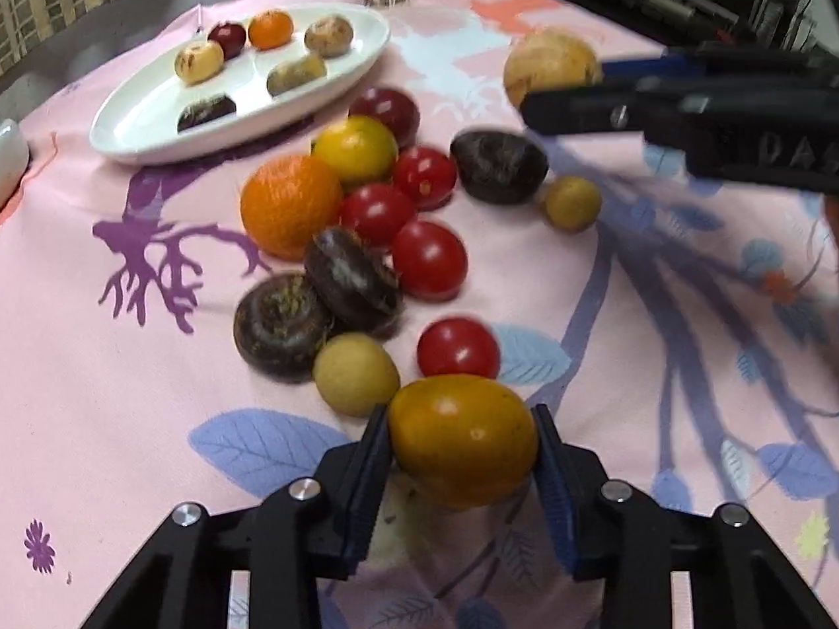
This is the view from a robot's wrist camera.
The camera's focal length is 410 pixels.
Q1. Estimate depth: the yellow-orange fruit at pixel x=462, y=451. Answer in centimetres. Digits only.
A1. 9.2

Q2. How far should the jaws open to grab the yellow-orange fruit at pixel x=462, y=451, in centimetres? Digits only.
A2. 3.8

